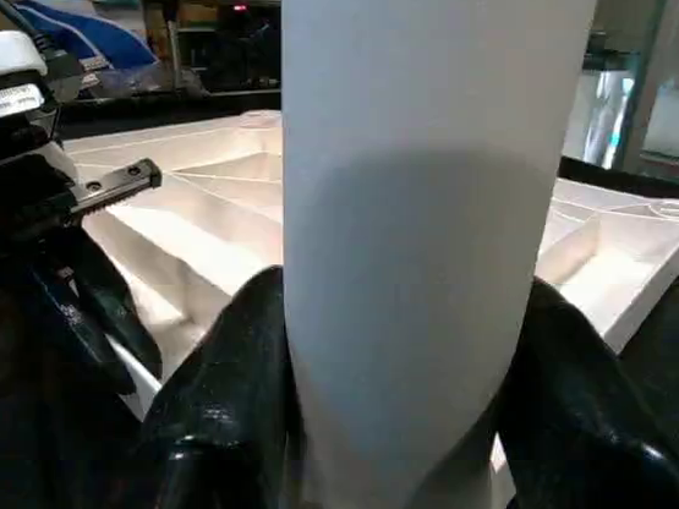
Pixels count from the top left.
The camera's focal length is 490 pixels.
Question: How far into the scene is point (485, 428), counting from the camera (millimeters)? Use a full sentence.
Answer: The estimated depth of point (485, 428) from the camera is 71 mm.

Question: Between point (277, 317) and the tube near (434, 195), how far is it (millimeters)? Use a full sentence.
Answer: A string stretched from the tube near (434, 195) to point (277, 317) would measure 31 mm.

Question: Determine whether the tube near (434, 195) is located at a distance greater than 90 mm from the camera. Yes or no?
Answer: No

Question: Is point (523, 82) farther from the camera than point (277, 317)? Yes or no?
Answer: No

